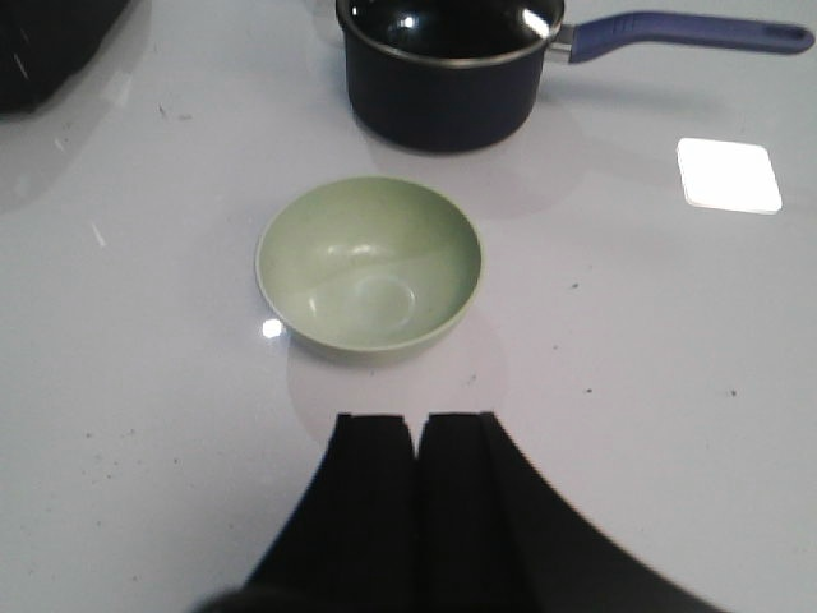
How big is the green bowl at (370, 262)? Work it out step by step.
True size ≈ 13.5 cm
Edges: (257, 266), (480, 266)
Size in pixels = 480 - 257 = 223 px
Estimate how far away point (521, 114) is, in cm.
51.5
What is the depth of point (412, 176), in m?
0.497
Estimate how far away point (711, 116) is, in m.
0.549
